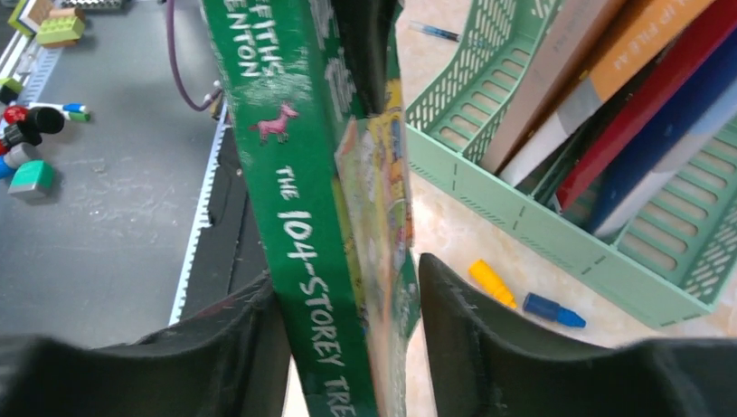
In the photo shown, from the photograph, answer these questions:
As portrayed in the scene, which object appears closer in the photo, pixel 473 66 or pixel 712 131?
pixel 712 131

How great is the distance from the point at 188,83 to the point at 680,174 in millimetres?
682

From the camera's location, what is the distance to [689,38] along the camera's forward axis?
18.3cm

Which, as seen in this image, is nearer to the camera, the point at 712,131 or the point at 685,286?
the point at 712,131

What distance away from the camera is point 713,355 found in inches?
1.29

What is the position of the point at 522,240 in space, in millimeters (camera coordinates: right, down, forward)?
(170, 35, 430)

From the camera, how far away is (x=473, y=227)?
17.79 inches

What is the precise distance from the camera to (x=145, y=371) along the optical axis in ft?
0.140

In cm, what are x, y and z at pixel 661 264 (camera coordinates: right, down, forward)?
(30.7, 5.9, 40.3)

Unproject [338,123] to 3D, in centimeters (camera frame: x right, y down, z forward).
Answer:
(-0.8, -2.2, 10.1)

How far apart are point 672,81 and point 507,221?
23.7cm

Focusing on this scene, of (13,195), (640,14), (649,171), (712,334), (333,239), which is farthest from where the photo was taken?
(13,195)

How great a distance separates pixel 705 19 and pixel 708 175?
1.154 feet

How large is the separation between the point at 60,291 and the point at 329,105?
55.9 centimetres

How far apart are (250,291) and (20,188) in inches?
24.65

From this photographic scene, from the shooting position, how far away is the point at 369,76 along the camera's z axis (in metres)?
0.125

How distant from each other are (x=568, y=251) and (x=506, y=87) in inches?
9.89

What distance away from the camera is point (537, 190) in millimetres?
365

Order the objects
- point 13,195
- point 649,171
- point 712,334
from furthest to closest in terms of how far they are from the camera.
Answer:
point 13,195
point 712,334
point 649,171

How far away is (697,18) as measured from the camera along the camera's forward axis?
175mm

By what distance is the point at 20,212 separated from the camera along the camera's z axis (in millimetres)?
548

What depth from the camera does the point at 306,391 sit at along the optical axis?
0.118m

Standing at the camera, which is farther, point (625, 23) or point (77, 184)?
point (77, 184)
